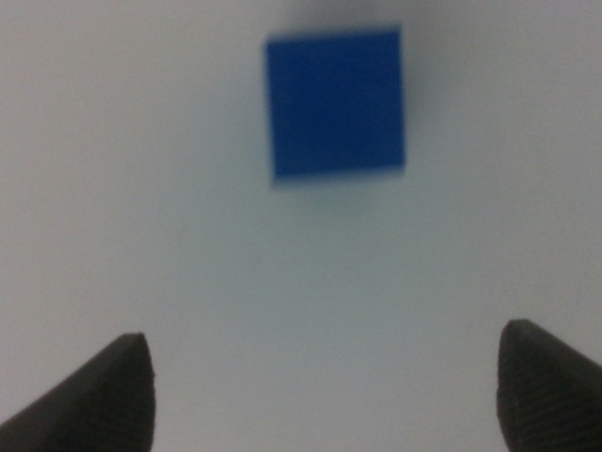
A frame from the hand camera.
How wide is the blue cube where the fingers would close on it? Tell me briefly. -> Somewhere near 4.7 centimetres.
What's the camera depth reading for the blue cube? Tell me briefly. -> Roughly 19.8 centimetres.
